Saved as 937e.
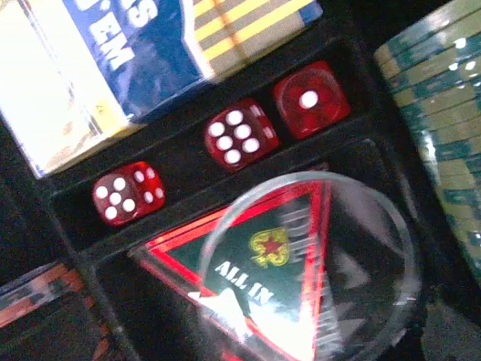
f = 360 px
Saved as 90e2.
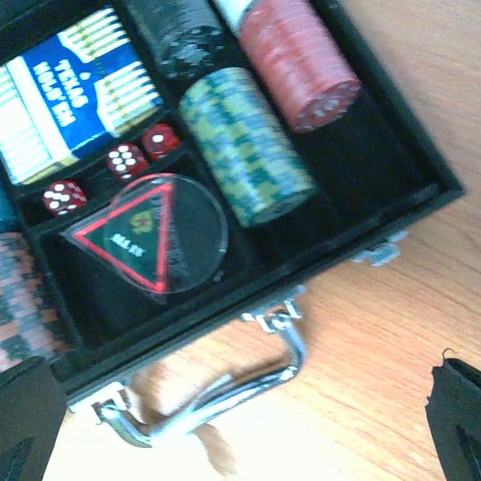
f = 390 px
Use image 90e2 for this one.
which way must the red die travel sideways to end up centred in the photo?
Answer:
Right
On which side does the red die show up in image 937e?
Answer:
Left
